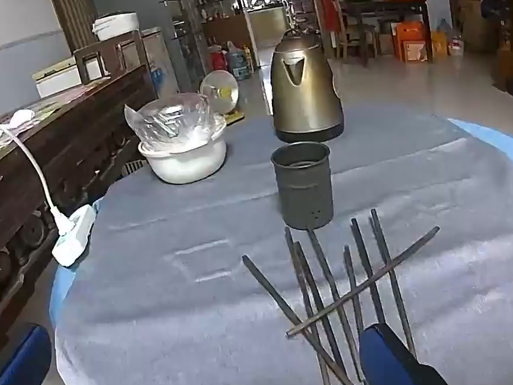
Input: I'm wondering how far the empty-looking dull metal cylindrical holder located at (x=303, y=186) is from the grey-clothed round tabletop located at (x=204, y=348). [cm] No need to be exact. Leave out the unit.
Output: 23
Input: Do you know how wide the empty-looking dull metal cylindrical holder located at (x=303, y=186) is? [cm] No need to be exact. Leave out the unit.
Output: 7
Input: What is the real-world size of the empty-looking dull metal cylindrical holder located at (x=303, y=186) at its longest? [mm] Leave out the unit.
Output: 124
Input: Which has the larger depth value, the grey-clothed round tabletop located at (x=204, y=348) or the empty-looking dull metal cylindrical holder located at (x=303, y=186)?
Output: empty-looking dull metal cylindrical holder
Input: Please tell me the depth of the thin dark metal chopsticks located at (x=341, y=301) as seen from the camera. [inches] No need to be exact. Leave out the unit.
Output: 14
